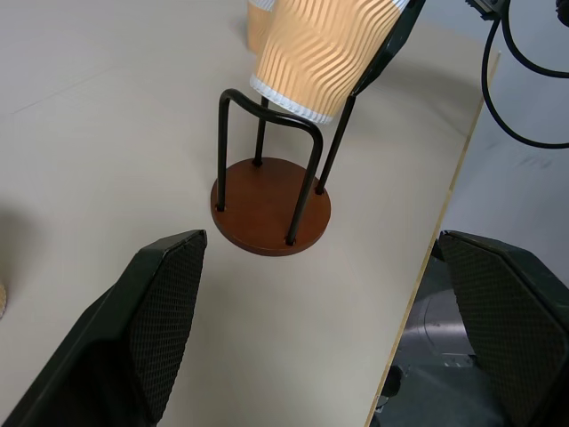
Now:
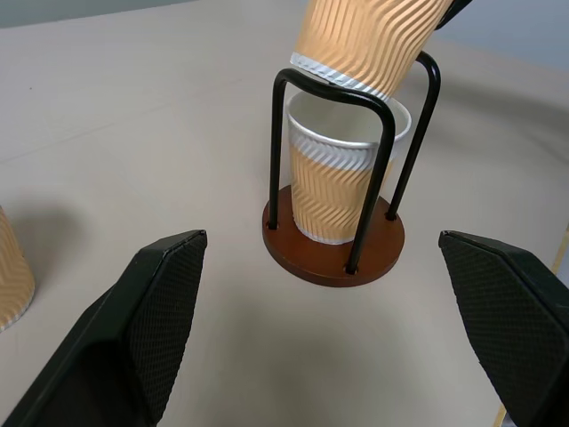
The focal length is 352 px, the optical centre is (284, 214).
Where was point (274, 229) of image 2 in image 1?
[222, 210]
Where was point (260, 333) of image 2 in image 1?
[221, 302]
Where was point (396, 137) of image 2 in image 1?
[323, 141]
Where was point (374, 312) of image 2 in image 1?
[310, 273]
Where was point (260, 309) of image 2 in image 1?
[218, 282]
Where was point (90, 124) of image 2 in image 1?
[9, 107]
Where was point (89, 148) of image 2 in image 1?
[16, 136]
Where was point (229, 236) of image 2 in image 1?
[182, 219]
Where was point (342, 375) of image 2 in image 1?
[290, 326]
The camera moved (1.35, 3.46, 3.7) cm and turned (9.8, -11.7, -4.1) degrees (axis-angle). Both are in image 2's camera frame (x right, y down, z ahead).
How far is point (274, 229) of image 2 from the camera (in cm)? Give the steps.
Same point in image 1: (222, 210)
Lens distortion: small
With the camera's turn undone = (222, 210) rotated by (-9.8, 11.7, 4.1) degrees = (293, 269)
Disparity in y = 269 - 229 = 40 px
Pixels from centre = 269 - 214 = 55 px
Depth = (focal length * move down - pixels from centre * move ahead) / disparity = (352 * 3.46 - 55 * 3.7) / 40 = (1217.92 - 203.5) / 40 = 1014.42 / 40 = 25.4 cm
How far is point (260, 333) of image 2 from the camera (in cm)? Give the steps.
Same point in image 1: (221, 302)
Lens distortion: small
With the camera's turn undone = (221, 302) rotated by (-9.8, 11.7, 4.1) degrees = (284, 365)
Disparity in y = 365 - 333 = 32 px
Pixels from centre = 365 - 214 = 151 px
Depth = (focal length * move down - pixels from centre * move ahead) / disparity = (352 * 3.46 - 151 * 3.7) / 32 = (1217.92 - 558.7) / 32 = 659.22 / 32 = 20.6 cm
